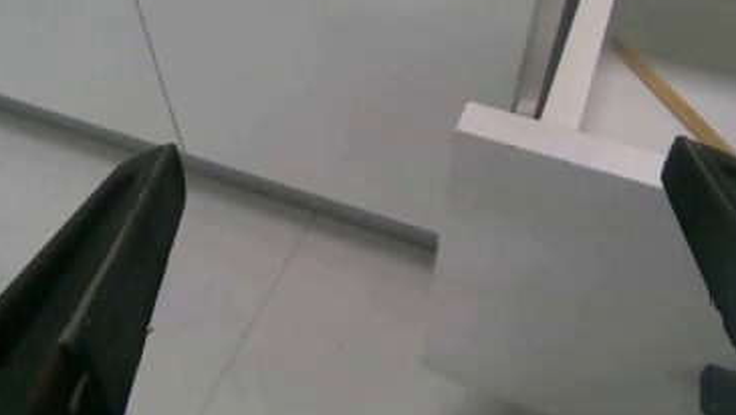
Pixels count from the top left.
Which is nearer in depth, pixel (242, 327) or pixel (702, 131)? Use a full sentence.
In the depth comparison of pixel (242, 327) and pixel (702, 131), the closer one is pixel (702, 131).
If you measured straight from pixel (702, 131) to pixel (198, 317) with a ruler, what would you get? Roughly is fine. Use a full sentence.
A string stretched from pixel (702, 131) to pixel (198, 317) would measure 570 millimeters.
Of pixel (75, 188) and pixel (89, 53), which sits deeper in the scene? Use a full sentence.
As for pixel (75, 188) and pixel (89, 53), the farther away is pixel (75, 188).
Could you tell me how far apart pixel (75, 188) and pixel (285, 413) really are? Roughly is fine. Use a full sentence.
The segment joining pixel (75, 188) and pixel (285, 413) has a length of 429 millimeters.
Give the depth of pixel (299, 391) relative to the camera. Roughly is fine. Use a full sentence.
Measured from the camera, pixel (299, 391) is 730 millimeters away.
